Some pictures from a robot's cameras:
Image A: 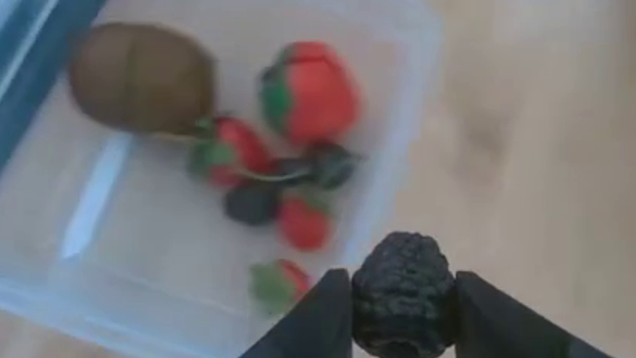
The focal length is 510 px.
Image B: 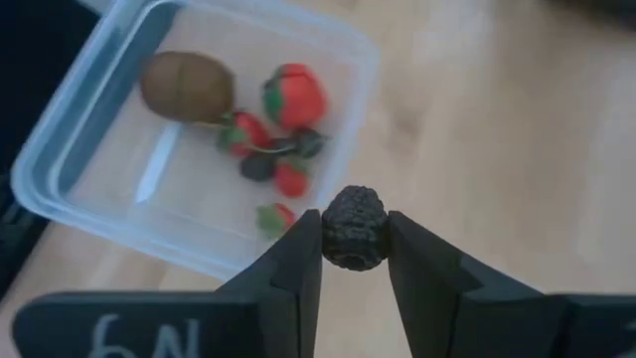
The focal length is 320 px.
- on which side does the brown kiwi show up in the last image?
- Left.
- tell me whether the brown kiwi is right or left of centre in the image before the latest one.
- Left.
